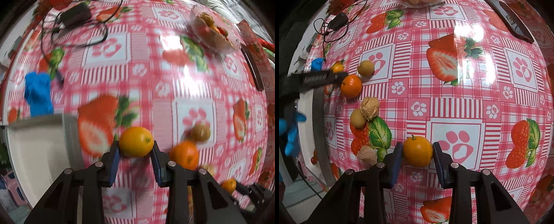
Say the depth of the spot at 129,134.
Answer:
Somewhere near 4.0 inches.
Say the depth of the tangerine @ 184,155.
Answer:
Somewhere near 3.9 inches.
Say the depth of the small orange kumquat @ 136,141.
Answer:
Somewhere near 3.8 inches.
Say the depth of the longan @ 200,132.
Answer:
Somewhere near 4.2 inches.
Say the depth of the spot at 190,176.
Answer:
Somewhere near 2.3 inches.
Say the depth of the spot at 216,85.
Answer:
Somewhere near 5.2 inches.
